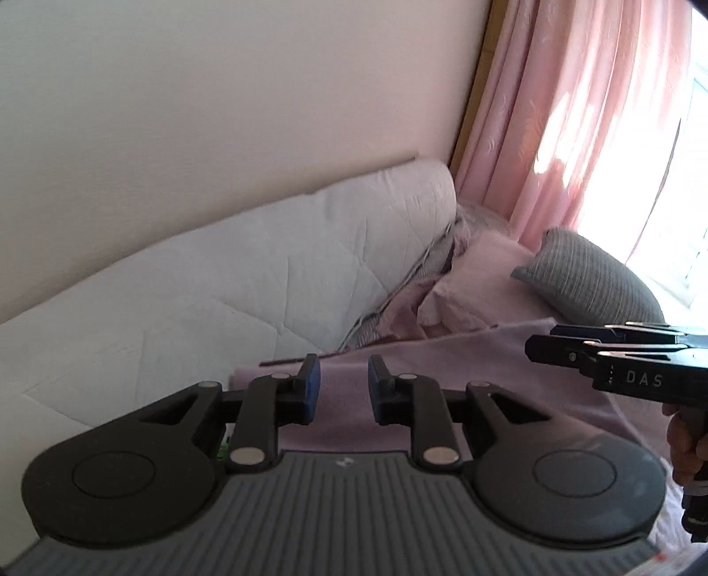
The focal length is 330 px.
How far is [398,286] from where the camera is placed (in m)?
0.65

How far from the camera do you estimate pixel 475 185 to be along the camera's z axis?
60.26 inches

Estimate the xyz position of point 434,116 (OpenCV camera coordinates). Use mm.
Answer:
(329, -634, 1102)

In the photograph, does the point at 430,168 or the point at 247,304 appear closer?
the point at 247,304

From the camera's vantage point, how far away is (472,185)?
5.048ft

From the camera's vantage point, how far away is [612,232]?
3.828ft

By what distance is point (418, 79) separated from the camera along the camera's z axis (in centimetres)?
85.4

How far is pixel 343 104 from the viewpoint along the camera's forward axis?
2.029ft

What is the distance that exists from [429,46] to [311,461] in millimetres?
1112

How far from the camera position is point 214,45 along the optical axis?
322 millimetres

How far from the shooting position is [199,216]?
44.1 centimetres

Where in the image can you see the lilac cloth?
(443, 359)

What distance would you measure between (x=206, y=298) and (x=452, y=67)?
4.101 feet

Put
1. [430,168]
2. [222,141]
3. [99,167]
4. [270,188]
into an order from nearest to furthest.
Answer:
[99,167] → [222,141] → [270,188] → [430,168]

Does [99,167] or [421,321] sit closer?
[99,167]

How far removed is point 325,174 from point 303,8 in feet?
1.16

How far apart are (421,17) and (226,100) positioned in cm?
69.3

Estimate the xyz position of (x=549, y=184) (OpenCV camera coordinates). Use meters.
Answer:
(0.941, -0.473, 1.287)
